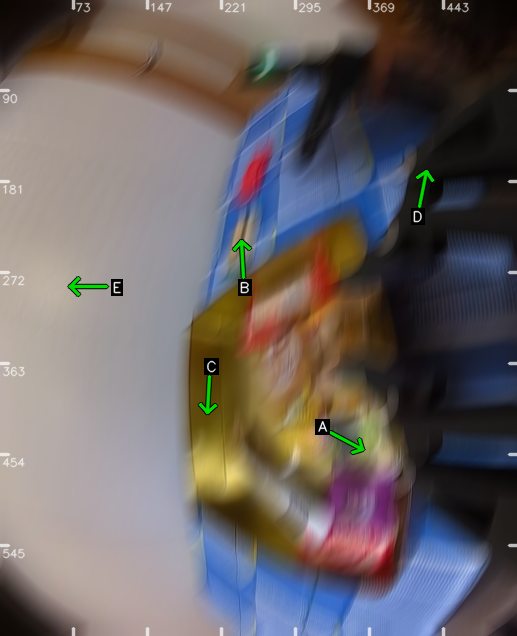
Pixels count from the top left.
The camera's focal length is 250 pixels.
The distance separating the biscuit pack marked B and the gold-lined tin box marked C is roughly 0.254 meters.
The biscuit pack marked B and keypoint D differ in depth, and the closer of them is keypoint D.
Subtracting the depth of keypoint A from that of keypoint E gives 0.163 meters.
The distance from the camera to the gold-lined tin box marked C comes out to 0.316 meters.
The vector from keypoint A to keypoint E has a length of 0.465 meters.
